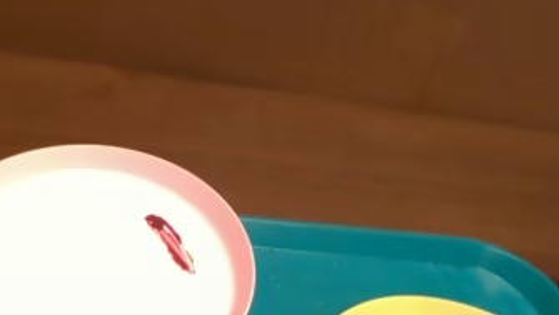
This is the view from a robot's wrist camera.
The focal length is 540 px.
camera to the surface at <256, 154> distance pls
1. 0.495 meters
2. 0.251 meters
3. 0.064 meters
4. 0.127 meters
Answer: 1.
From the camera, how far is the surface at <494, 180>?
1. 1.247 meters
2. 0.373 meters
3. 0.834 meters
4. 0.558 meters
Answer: 4.
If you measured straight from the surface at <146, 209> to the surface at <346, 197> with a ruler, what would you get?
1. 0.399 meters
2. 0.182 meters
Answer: 2.
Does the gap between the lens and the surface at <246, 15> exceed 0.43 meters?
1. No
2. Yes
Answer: 2.
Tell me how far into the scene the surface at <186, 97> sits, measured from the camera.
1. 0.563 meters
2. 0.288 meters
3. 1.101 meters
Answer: 1.
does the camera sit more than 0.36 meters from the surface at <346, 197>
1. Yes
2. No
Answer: 1.
